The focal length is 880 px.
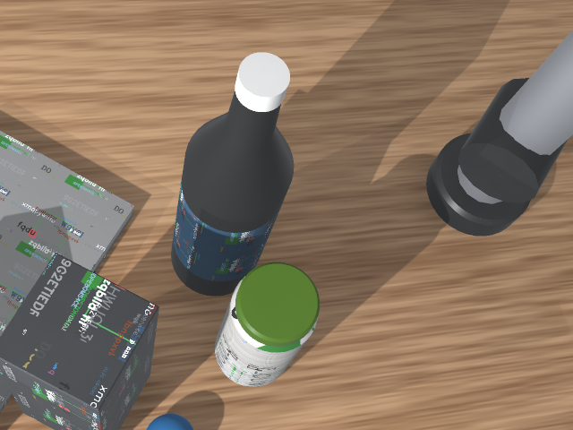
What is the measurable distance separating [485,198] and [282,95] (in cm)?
34.6

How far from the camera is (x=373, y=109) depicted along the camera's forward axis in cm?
86.4

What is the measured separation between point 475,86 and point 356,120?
0.446 feet

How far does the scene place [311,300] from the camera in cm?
62.3

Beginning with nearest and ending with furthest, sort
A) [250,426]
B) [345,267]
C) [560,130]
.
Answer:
[560,130] < [250,426] < [345,267]

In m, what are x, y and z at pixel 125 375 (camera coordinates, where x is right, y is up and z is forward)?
(-0.102, -0.102, 0.561)

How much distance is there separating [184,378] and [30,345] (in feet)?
0.733

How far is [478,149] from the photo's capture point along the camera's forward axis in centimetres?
72.3

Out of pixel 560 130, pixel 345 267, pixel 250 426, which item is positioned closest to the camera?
pixel 560 130

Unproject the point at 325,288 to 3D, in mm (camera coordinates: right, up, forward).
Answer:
(35, -66, 783)

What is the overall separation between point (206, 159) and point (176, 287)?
0.211 m

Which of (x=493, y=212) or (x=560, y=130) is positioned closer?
(x=560, y=130)

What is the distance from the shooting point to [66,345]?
1.739 ft

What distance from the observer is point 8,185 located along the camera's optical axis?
2.463 feet

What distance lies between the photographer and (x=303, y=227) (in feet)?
2.633

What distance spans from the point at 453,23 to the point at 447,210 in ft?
0.746

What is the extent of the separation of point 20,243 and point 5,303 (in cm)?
5.3

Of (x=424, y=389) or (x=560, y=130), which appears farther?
(x=424, y=389)

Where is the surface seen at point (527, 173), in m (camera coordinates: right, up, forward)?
(0.195, 0.034, 0.711)

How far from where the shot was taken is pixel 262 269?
62.6 cm

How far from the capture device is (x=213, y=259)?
68.0 cm

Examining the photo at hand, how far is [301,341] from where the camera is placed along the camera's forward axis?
2.066 ft
